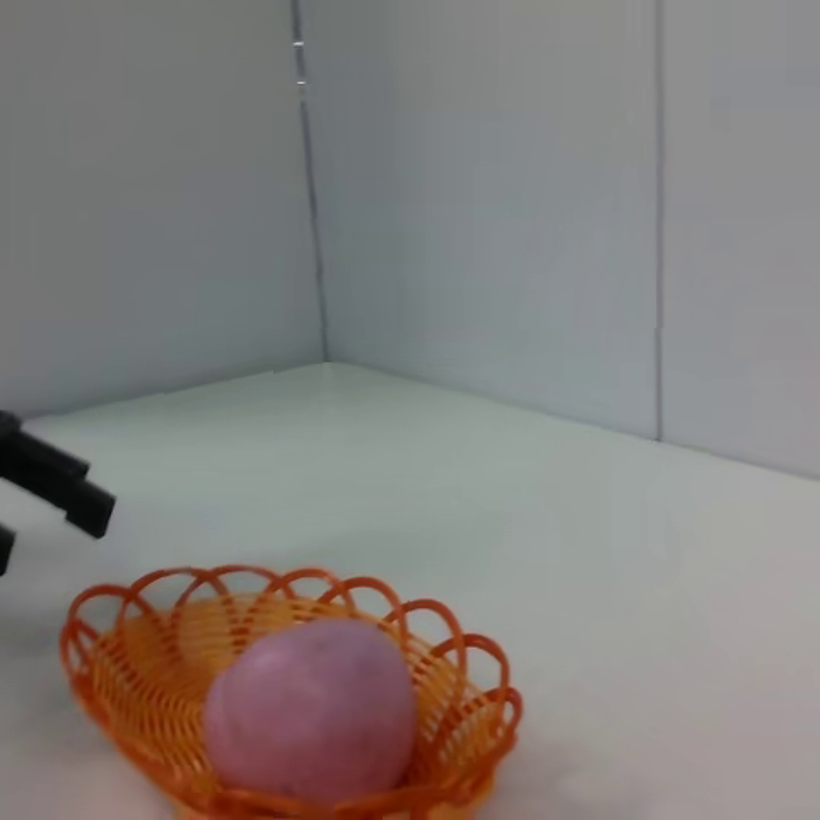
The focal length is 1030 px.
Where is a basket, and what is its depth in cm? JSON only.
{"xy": [142, 670], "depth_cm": 37.6}
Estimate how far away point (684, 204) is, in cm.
60.6
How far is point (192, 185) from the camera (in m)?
0.907
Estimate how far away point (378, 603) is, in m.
0.460
